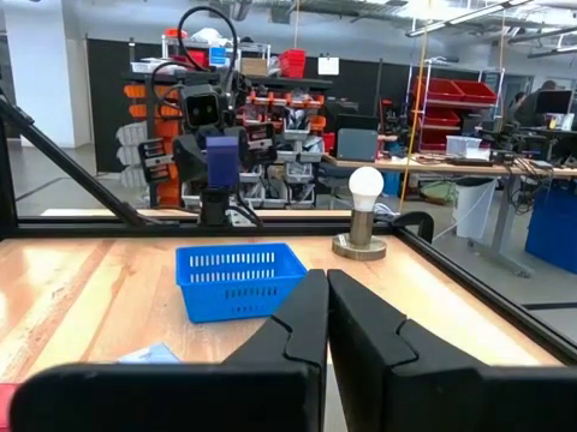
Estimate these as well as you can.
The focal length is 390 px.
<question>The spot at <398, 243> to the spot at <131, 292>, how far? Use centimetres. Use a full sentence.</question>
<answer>Measured point to point, the spot at <398, 243> and the spot at <131, 292> are 49 cm apart.</answer>
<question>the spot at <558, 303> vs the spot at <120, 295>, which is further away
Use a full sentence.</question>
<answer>Comparing how far the spot at <558, 303> and the spot at <120, 295> are from the camera, the farther is the spot at <558, 303>.</answer>
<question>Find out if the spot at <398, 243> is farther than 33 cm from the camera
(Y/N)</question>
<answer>Y.</answer>
